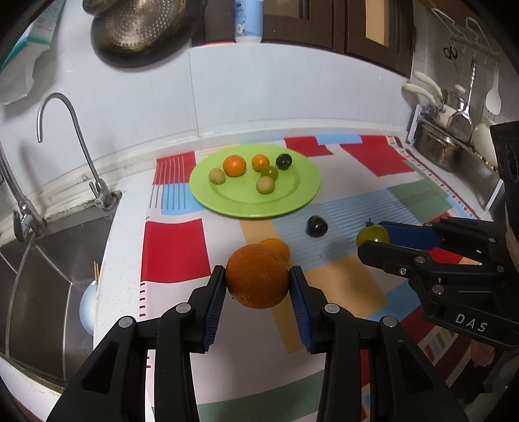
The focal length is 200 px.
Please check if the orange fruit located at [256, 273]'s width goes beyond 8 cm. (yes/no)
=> No.
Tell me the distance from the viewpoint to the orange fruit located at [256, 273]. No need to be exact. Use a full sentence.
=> The range from the camera to the orange fruit located at [256, 273] is 10 cm.
